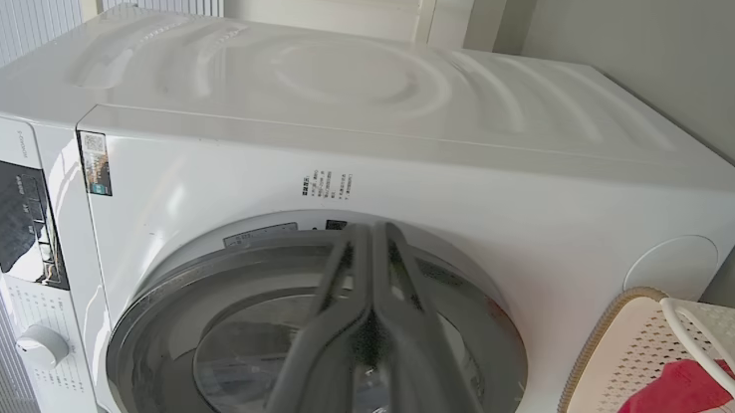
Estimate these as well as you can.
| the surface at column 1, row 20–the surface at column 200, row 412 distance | 142.5cm. |
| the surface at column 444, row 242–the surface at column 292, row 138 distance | 18.9cm. |
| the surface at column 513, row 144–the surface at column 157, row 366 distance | 47.3cm. |
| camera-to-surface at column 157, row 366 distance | 56.1cm. |
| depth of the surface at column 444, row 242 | 51.4cm. |
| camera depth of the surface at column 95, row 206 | 47.4cm. |
